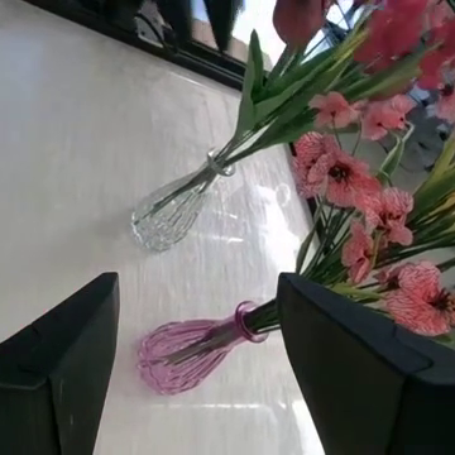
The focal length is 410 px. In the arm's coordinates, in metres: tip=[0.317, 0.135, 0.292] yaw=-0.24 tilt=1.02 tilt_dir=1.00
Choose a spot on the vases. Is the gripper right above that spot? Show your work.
Vases: pixel (172, 218)
Where the gripper would land: (11, 429)
Gap right in the picture ≈ 0.131 m
Gap up in the picture ≈ 0.232 m
Picture right, in the arm's axes = (cos(yaw), sin(yaw)) = (cos(-0.24), sin(-0.24)) = (0.971, -0.238)
Picture up, in the arm's axes = (-sin(yaw), cos(yaw)) = (0.238, 0.971)
Move = gap right × picture right + gap up × picture up = 0.131 × (0.971, -0.238) + 0.232 × (0.238, 0.971) = (0.182, 0.194) m
Goal = tip + move = (0.317, 0.135) + (0.182, 0.194) = (0.499, 0.329) m
Length of the move = √(0.182² + 0.194²) = 0.266 m
Lined up (within 0.02 m)? 0.266 ≥ 0.02, so no
